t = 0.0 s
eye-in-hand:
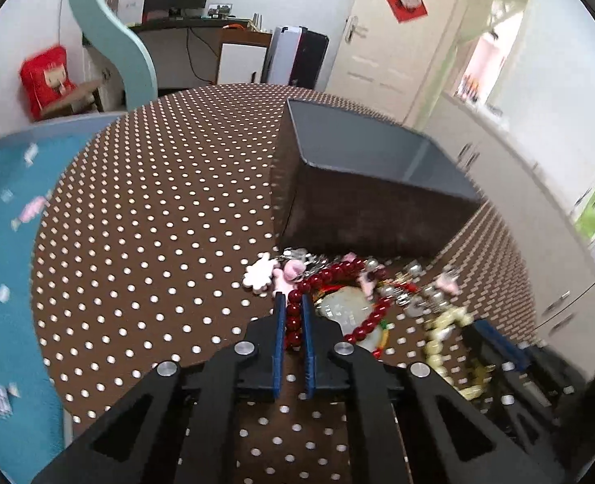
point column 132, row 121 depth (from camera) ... 0.223 m
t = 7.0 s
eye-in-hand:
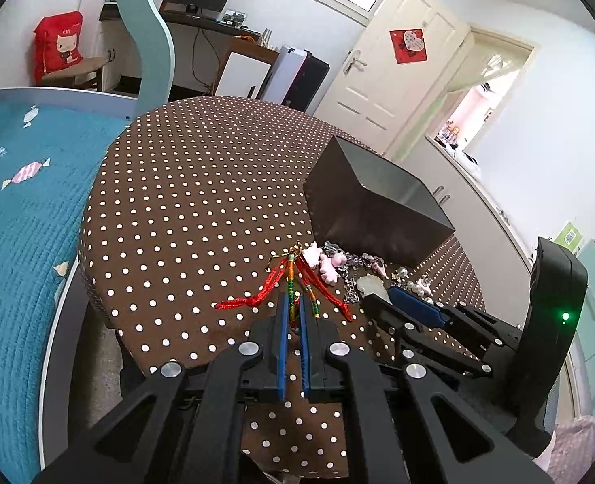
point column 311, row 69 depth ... 1.397 m
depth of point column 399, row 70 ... 1.690 m
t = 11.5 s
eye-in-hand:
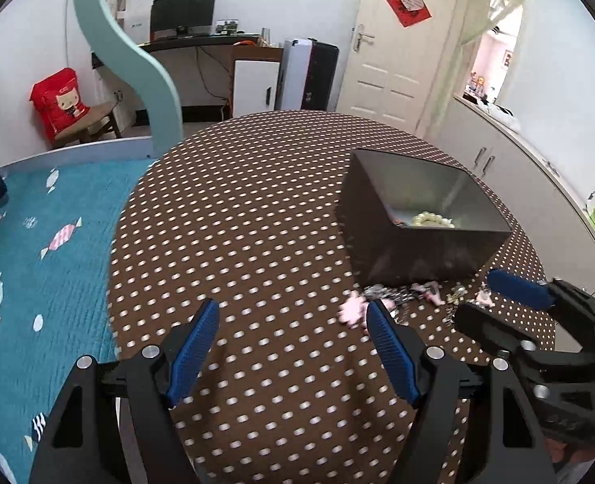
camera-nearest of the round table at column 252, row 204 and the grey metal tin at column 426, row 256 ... The grey metal tin
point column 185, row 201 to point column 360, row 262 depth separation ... 0.037 m
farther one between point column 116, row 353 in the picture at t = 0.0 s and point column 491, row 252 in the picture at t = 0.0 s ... Point column 491, row 252 in the picture at t = 0.0 s
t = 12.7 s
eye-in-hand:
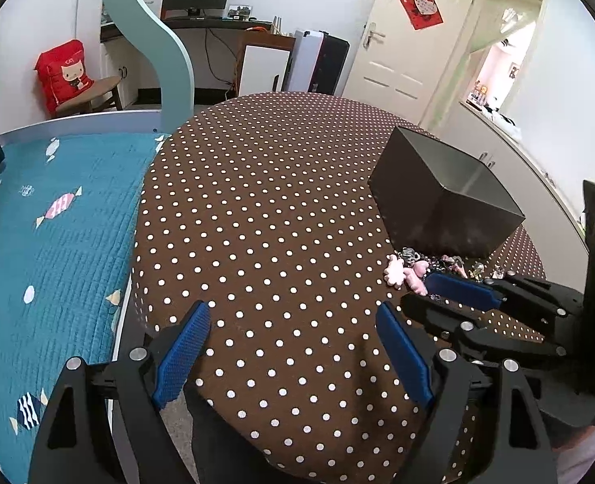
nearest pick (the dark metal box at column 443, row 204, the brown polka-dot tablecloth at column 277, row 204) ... The dark metal box
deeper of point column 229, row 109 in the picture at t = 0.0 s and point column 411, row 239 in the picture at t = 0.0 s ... Point column 229, row 109 in the picture at t = 0.0 s
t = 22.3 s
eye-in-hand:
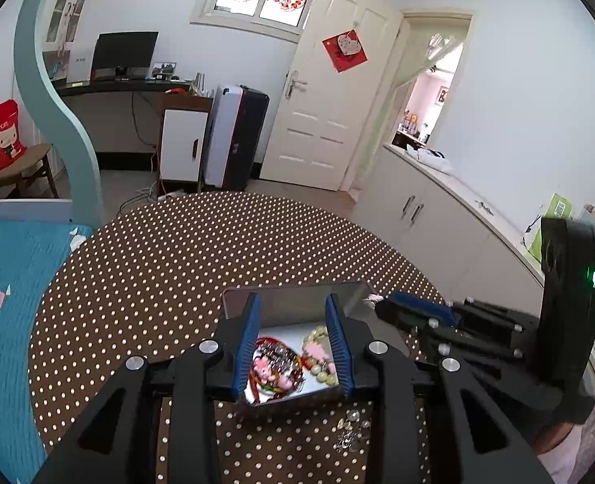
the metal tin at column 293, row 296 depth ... 0.216 m
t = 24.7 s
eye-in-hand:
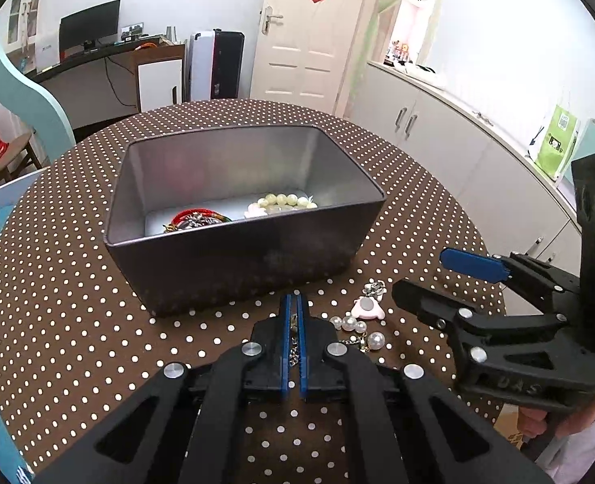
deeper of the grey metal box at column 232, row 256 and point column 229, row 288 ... Point column 229, row 288
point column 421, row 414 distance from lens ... 0.047 m
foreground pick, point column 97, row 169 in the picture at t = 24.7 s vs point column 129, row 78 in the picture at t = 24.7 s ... Point column 97, row 169 in the picture at t = 24.7 s
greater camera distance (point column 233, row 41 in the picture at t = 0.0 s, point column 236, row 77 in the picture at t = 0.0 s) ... Point column 236, row 77 in the picture at t = 0.0 s
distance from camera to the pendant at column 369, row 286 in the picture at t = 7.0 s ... 0.197 m
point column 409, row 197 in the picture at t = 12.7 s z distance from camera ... 0.177 m
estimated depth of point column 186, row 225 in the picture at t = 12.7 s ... 0.158 m
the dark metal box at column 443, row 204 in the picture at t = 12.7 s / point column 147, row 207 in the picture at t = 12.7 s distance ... 0.212 m
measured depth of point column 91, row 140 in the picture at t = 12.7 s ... 0.574 m
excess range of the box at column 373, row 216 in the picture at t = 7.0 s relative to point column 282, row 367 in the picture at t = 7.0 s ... 0.131 m
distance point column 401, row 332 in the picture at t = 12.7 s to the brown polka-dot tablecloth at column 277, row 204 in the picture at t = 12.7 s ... 0.135 m
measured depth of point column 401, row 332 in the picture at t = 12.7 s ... 0.088 m
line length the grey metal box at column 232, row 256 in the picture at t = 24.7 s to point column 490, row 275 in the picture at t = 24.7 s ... 0.179 m
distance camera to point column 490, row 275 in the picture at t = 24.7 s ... 0.145 m
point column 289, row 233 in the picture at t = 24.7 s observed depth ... 0.117 m
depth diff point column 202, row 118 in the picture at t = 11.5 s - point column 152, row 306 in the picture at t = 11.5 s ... 1.793 m
